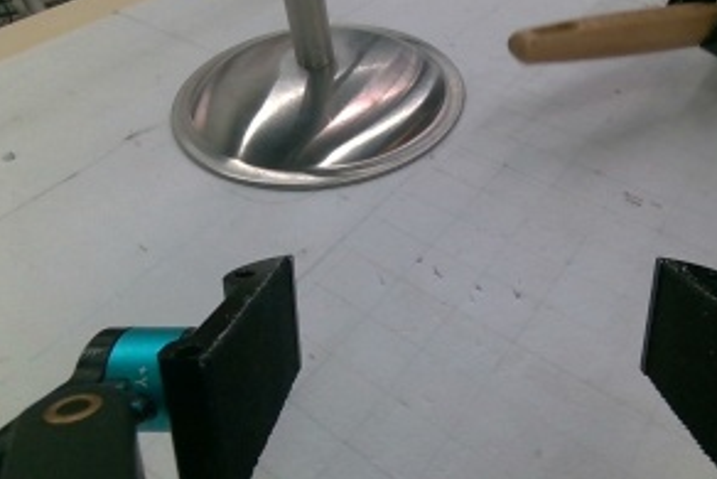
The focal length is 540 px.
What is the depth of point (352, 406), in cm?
16.7
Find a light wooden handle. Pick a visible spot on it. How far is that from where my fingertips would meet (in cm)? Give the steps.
Where the fingertips would meet: pixel (465, 300), depth ≈ 11.4 cm
Light wooden handle: pixel (674, 25), depth ≈ 24.9 cm
Forward = object depth − fingertip depth = 24.9 − 11.4 = 13.5 cm
Right of the fingertips ≈ 11.0 cm
Down from the fingertips ≈ -12.0 cm
Distance = √(forward² + right² + down²) = √(13.5² + 11.0² + (-12.0)²) = 21.1 cm
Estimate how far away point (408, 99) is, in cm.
26.8
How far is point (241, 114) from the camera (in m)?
0.26
